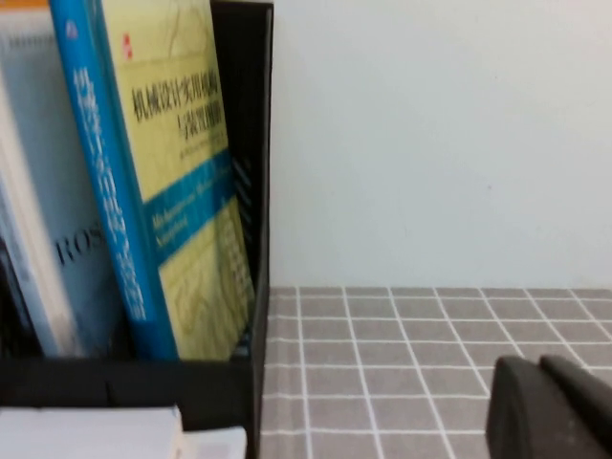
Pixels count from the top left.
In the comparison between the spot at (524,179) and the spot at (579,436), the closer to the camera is the spot at (579,436).
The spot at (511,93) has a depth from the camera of 554 mm.
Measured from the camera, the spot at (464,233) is 613 mm away.
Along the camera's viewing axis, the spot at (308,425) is 433 mm out.
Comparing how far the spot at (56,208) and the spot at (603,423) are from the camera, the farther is the spot at (56,208).
